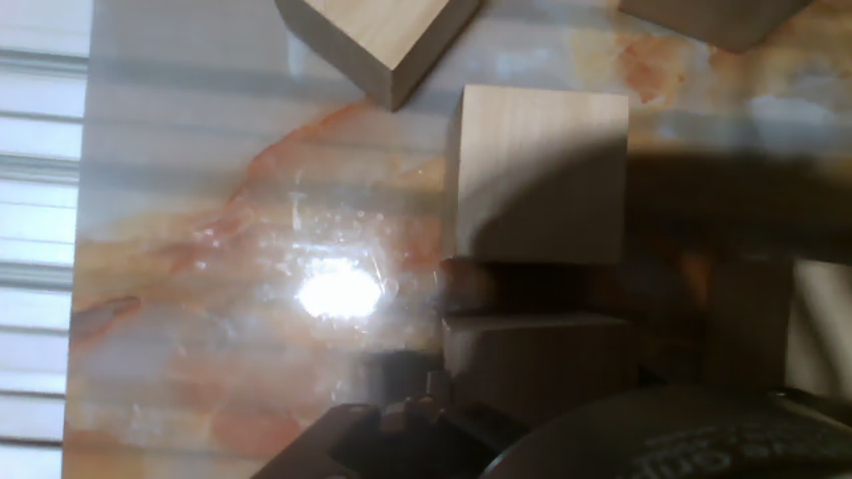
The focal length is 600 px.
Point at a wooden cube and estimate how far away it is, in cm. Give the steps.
Position in the image: (534, 365)
Edge pixels: (450, 373), (636, 367)
Size in pixels = sqrt((636 - 450)^2 + (373 - 367)^2) = 186 px
Real size ≈ 5.9 cm
Distance from the camera = focal length * real size / size in pixels = 600 * 5.9 / 186 = 19.0 cm
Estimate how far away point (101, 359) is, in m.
0.254
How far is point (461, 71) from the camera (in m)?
0.270
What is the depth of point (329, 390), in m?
0.258
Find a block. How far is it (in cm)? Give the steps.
Position in the image: (537, 155)
Edge pixels: (530, 261), (539, 91)
Size in pixels = sqrt((539 - 530)^2 + (261 - 91)^2) = 170 px
Real size ≈ 6.0 cm
Distance from the camera = focal length * real size / size in pixels = 600 * 6.0 / 170 = 21.2 cm
